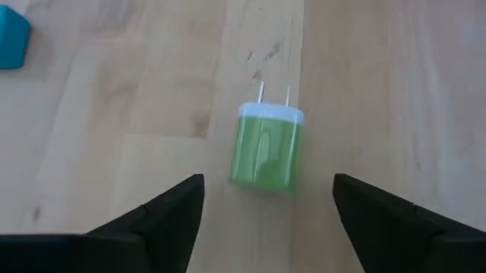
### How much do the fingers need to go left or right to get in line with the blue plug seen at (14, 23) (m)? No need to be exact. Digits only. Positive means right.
-0.15

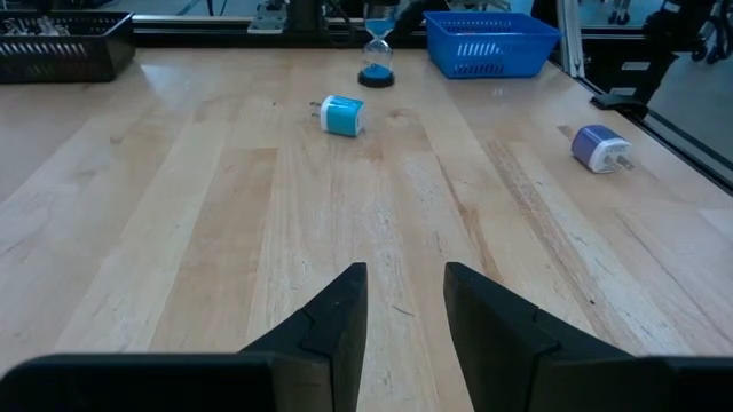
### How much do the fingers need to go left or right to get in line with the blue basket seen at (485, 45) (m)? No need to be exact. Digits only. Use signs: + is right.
0.13

